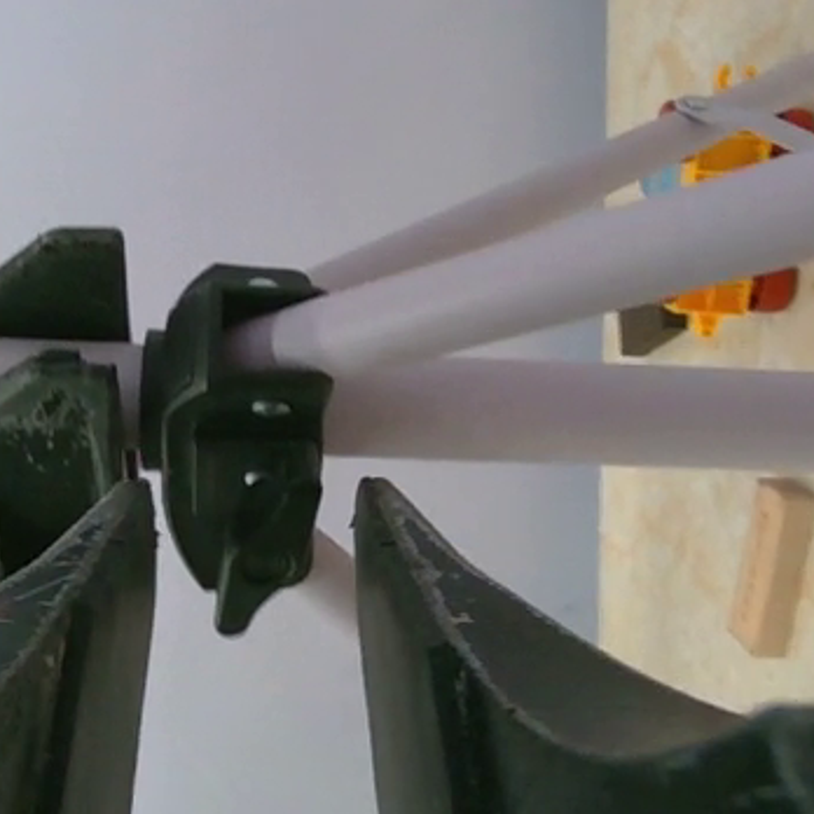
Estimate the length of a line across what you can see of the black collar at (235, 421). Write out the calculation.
Real span ≈ 5.7 cm
Edge pixels: (227, 635), (242, 268)
Span in pixels = √((242 - 227)² + (635 - 268)²) = 367 px
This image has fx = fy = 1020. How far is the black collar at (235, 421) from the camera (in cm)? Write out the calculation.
Depth = focal length × real span / span in pixels = 1020 × 5.7 / 367 = 15.8 cm
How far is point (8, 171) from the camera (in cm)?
70.8
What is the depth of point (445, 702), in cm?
7.1
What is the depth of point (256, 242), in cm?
71.6
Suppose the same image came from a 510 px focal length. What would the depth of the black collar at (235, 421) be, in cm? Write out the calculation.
Depth = focal length × real span / span in pixels = 510 × 5.7 / 367 = 7.9 cm
